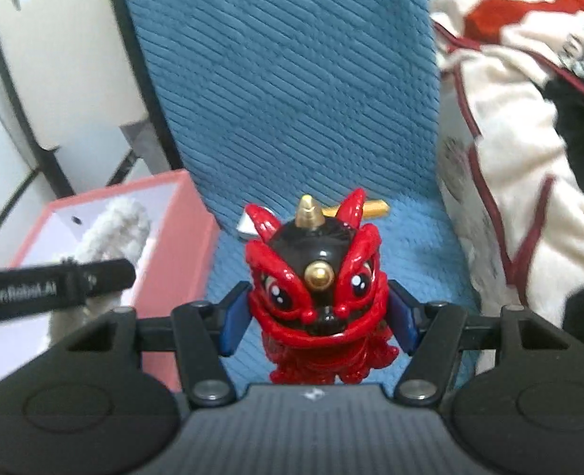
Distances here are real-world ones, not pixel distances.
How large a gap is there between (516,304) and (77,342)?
0.309 m

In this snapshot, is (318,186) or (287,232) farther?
(318,186)

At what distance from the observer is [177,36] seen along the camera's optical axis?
0.360 metres

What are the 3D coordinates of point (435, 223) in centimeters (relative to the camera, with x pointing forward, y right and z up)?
(46.0, 19.9, 1.7)

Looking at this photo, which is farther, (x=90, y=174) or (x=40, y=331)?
(x=90, y=174)

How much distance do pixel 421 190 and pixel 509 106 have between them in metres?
0.193

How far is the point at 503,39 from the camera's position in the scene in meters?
0.351

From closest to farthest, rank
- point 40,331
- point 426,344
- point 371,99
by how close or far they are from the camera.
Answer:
point 426,344, point 371,99, point 40,331

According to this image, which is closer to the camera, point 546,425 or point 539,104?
point 546,425

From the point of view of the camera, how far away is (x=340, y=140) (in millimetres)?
446

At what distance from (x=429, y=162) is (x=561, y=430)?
460mm

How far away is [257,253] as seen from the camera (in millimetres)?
118

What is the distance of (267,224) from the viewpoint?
133 millimetres

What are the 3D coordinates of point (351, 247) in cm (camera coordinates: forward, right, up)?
(11.6, 2.0, -0.4)

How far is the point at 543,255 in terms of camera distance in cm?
22.8

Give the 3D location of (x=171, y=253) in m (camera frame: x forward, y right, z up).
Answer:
(0.392, -0.140, -0.020)

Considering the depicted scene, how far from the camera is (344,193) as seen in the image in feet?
1.638

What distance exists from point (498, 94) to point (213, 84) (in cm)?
35.0

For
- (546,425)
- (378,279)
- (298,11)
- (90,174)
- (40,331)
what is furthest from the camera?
(90,174)

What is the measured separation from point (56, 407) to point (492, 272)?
37.4 centimetres

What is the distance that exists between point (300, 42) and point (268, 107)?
0.095 metres

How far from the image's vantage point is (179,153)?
521 millimetres

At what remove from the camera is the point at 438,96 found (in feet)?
1.267
